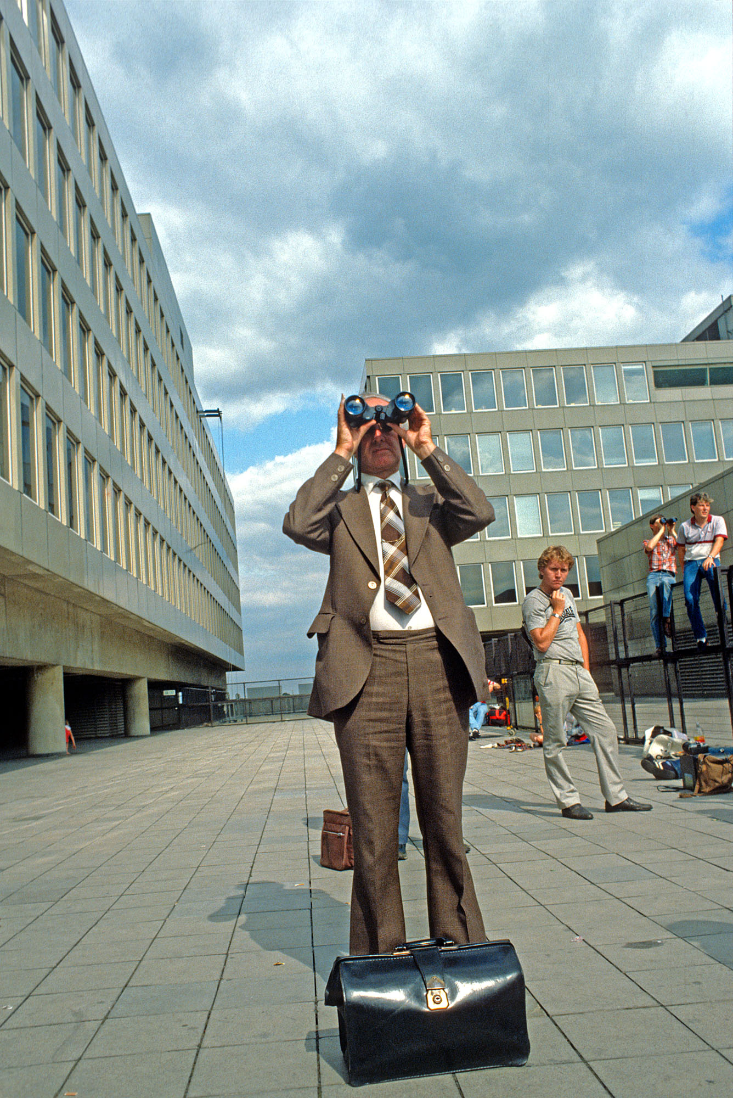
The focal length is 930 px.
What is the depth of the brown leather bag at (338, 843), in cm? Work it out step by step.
Edge pixels: (337, 810), (337, 870)
Real size: about 37.5 cm
Size in pixels = 870 - 810 = 60 px
Distance = focal length * real size / size in pixels = 930 * 37.5 / 60 = 581.2 cm
